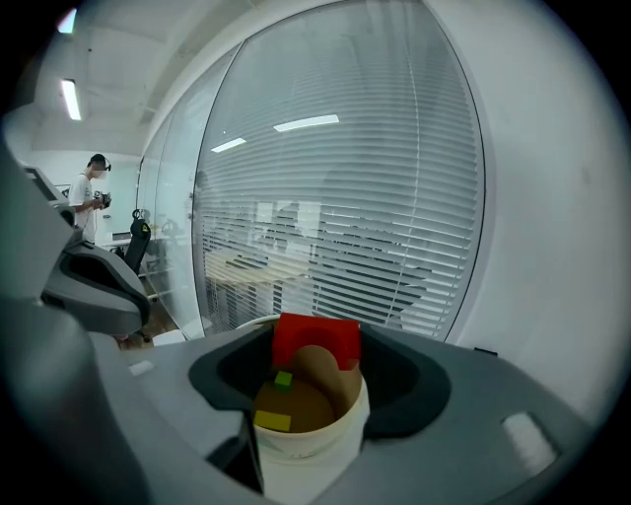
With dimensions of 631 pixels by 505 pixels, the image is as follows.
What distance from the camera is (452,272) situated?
0.288 m

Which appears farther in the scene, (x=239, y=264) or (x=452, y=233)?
(x=239, y=264)

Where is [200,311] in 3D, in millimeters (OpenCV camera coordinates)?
(-743, 384, 772)

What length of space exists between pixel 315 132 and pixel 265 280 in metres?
0.514

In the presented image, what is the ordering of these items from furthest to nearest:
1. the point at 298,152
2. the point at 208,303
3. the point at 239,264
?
the point at 208,303, the point at 239,264, the point at 298,152

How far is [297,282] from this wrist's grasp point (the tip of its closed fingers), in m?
0.369

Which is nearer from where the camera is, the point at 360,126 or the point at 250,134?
the point at 360,126

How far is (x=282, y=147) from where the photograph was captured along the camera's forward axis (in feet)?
1.379

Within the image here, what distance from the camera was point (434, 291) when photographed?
0.312 m

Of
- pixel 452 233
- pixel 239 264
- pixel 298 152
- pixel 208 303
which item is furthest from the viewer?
pixel 208 303

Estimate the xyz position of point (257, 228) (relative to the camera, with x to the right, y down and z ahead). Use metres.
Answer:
(-0.206, -0.080, 0.497)

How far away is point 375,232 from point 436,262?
0.171 meters

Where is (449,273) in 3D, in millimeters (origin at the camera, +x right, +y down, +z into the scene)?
(324, 55, 292)

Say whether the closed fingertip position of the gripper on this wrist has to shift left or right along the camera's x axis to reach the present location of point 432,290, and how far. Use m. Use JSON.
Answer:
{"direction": "right", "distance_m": 0.298}

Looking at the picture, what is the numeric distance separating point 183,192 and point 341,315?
0.967 meters

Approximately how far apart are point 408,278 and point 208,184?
2.876 ft

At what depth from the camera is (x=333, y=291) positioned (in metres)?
0.423

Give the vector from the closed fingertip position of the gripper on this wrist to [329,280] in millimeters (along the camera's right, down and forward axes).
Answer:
(45, 32, 318)

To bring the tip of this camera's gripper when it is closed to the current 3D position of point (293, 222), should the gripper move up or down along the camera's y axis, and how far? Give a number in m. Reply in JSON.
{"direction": "up", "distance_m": 0.141}

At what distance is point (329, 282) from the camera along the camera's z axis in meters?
0.425

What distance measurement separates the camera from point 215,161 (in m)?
0.552

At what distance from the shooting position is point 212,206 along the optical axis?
58.5cm

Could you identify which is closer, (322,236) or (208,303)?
(322,236)

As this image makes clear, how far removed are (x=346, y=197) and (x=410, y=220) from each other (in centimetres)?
17.2

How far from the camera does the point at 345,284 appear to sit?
40.6 cm

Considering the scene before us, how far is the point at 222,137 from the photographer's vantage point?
1.711 feet

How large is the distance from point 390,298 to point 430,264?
132mm
